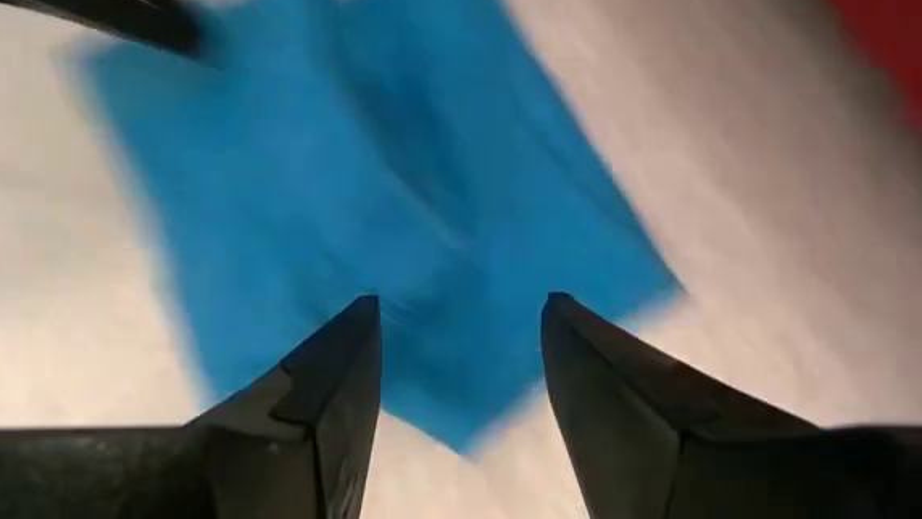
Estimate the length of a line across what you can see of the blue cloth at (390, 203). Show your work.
Real span ≈ 16.6 cm
Endpoints: (176, 294), (574, 125)
Span in the image = sqrt((574 - 176)^2 + (294 - 125)^2) = 432 px
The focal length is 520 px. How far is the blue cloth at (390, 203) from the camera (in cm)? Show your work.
Depth = focal length * real span / span in the image = 520 * 16.6 / 432 = 20.0 cm
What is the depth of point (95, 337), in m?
0.201
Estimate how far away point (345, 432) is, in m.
0.075
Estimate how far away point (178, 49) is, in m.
0.157
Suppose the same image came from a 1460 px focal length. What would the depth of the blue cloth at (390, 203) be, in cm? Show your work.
Depth = focal length * real span / span in the image = 1460 * 16.6 / 432 = 56.1 cm
